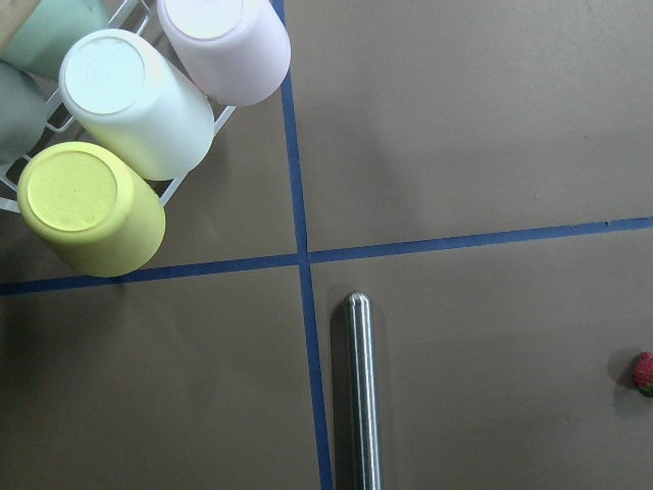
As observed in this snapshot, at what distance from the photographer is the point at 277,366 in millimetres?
398

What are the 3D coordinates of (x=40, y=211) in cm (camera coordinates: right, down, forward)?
(-14.6, -1.8, 24.1)

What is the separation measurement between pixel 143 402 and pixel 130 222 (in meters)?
0.197

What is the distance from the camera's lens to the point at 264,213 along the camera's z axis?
0.408 meters

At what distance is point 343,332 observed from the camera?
401 mm

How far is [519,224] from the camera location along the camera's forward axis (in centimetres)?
41.1

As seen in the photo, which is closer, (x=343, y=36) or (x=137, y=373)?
(x=137, y=373)

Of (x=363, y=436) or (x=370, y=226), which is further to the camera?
(x=370, y=226)

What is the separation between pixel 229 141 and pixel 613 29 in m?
0.361

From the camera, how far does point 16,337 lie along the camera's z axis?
0.396 metres

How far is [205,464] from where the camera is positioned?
0.390m

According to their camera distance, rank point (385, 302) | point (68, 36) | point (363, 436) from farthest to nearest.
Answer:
point (385, 302)
point (363, 436)
point (68, 36)

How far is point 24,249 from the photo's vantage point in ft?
1.319

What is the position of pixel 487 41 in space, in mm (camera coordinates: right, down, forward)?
(143, -185, 425)

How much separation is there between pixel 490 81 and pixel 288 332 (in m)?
0.283

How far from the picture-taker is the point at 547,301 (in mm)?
406

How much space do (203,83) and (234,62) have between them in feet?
0.118

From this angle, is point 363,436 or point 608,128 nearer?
point 363,436

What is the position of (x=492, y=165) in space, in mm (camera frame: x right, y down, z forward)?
(145, -72, 415)

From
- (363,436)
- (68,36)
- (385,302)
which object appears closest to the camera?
(68,36)

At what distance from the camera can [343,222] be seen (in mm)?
409

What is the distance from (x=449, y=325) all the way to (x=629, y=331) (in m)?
0.155

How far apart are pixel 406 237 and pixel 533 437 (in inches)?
7.77
